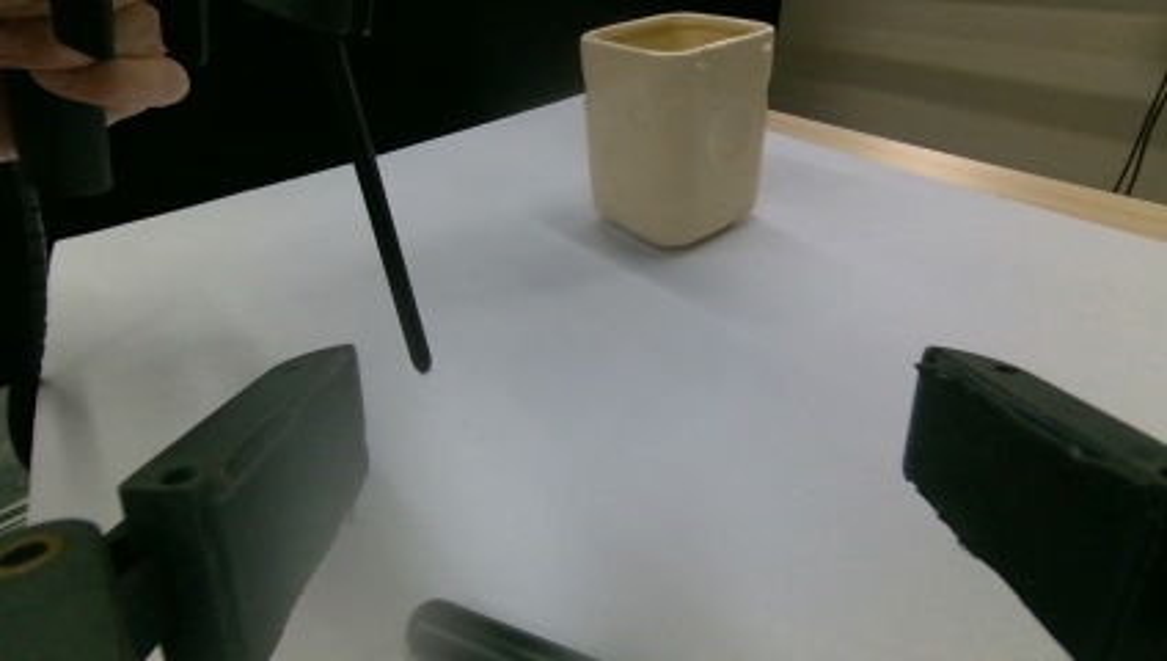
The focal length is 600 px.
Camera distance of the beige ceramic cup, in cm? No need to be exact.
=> Depth: 29 cm.
